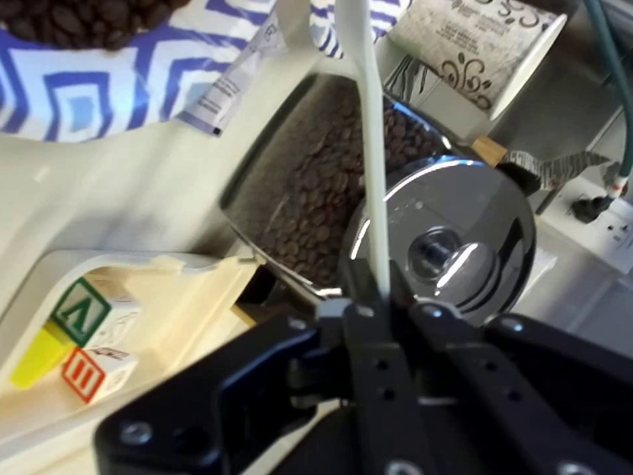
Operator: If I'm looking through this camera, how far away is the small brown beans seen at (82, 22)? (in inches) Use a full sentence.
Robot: The small brown beans seen at (82, 22) lies at roughly 6.2 in from the camera.
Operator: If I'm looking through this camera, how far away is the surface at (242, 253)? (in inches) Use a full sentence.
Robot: The surface at (242, 253) lies at roughly 14.9 in from the camera.
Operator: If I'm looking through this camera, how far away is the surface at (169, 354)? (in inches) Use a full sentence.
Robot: The surface at (169, 354) lies at roughly 16.6 in from the camera.
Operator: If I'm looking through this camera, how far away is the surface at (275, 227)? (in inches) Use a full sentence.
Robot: The surface at (275, 227) lies at roughly 12.1 in from the camera.
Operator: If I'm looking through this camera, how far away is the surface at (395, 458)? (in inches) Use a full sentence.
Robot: The surface at (395, 458) lies at roughly 2.8 in from the camera.
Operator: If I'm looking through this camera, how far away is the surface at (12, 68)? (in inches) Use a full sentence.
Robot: The surface at (12, 68) lies at roughly 5.2 in from the camera.
